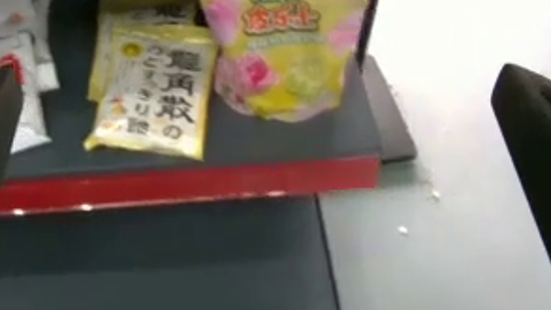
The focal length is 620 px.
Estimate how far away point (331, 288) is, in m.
1.005
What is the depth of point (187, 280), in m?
1.014
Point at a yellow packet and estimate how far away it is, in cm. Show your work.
Pixel: (153, 113)
Opposite edges: (106, 83), (209, 96)
Size in the image = sqrt((209 - 106)^2 + (96 - 83)^2) = 104 px
Actual size: about 12.0 cm
Distance from the camera = focal length * actual size / size in the image = 620 * 12.0 / 104 = 71.5 cm
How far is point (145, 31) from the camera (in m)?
0.775
